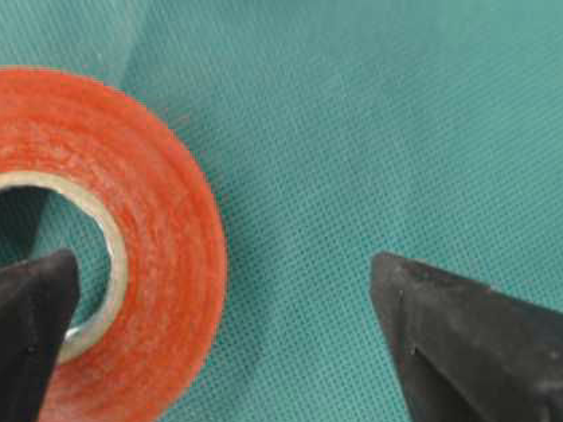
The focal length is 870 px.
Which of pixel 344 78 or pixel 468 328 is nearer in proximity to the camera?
pixel 468 328

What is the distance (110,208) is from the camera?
0.529 feet

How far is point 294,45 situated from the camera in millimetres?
189

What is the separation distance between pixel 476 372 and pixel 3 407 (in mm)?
68

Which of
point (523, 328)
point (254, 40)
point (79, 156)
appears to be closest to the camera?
point (523, 328)

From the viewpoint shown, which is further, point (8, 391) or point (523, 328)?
point (8, 391)

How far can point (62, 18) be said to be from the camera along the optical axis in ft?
0.586

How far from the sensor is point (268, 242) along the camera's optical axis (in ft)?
0.613

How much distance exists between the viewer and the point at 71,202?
178mm

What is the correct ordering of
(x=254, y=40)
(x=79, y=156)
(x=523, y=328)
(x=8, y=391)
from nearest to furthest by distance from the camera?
(x=523, y=328), (x=8, y=391), (x=79, y=156), (x=254, y=40)

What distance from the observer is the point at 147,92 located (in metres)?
0.182

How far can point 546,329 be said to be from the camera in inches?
3.97

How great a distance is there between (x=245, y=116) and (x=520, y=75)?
63 mm

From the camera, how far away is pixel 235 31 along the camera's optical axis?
186 mm

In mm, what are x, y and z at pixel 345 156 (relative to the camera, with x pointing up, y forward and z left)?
(12, 191, -14)

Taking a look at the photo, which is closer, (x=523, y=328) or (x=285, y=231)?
(x=523, y=328)

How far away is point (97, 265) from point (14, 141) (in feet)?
0.111

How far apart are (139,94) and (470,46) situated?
0.074 meters

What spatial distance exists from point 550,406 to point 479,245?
0.115 meters

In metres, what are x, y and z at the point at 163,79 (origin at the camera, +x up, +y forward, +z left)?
(0.027, 0.183, 0.025)

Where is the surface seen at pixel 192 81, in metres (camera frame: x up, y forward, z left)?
(0.027, 0.184, 0.019)

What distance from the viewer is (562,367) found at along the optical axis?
9.0cm

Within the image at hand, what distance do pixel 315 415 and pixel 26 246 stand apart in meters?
0.071
